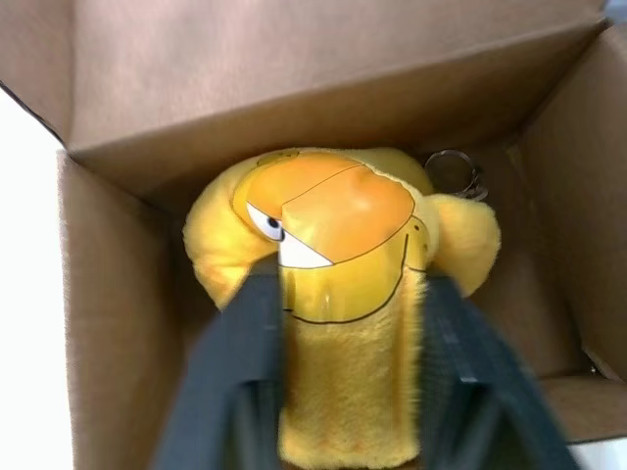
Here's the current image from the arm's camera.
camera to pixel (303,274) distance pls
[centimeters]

7.7cm.

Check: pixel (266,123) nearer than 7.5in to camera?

Yes.

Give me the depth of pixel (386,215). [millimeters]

80mm.

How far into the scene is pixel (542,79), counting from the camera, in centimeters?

10.5cm.

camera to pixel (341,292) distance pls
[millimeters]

76mm.

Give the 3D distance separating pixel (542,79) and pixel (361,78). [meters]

0.053m.

